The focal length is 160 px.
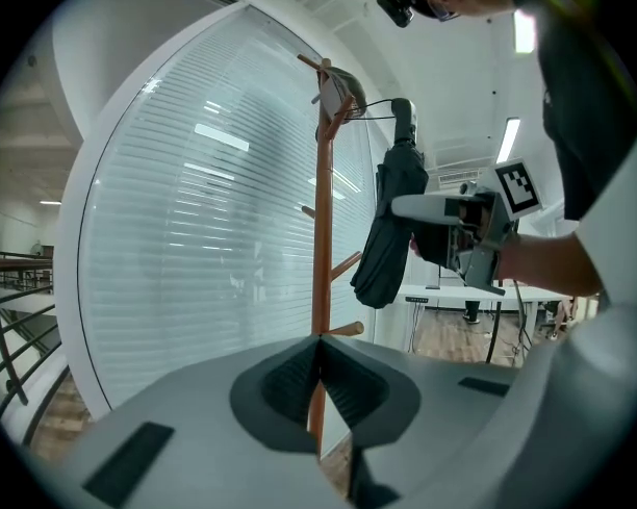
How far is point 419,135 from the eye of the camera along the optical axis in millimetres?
2079

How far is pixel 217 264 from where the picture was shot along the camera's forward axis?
28.4 cm

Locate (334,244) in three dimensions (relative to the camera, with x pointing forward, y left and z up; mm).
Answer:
(579, -60, 39)

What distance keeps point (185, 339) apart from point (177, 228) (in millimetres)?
210

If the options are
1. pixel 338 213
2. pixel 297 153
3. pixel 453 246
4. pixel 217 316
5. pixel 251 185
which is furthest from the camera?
pixel 338 213

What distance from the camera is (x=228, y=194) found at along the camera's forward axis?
304 mm

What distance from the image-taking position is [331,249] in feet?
0.88

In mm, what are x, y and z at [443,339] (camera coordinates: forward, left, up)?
(1695, -1761, -1190)

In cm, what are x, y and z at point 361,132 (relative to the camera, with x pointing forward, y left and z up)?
(88.1, -29.1, 81.6)

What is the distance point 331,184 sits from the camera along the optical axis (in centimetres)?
27.6

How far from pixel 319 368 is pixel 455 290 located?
1.28 metres

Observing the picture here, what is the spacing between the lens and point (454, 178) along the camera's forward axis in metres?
2.47

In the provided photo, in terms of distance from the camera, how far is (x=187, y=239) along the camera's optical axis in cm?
24.2

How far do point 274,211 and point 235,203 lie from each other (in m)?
0.10

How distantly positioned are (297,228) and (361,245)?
397mm

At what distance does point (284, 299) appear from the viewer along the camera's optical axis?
1.338 feet

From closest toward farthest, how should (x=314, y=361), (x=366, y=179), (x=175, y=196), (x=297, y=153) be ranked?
(x=314, y=361) → (x=175, y=196) → (x=297, y=153) → (x=366, y=179)

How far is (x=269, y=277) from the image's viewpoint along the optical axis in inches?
14.83

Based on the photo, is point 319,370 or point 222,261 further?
point 222,261

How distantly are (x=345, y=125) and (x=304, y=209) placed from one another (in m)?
0.75

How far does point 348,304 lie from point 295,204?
44.9 cm

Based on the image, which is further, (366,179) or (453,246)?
(366,179)

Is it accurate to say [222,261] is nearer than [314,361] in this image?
No
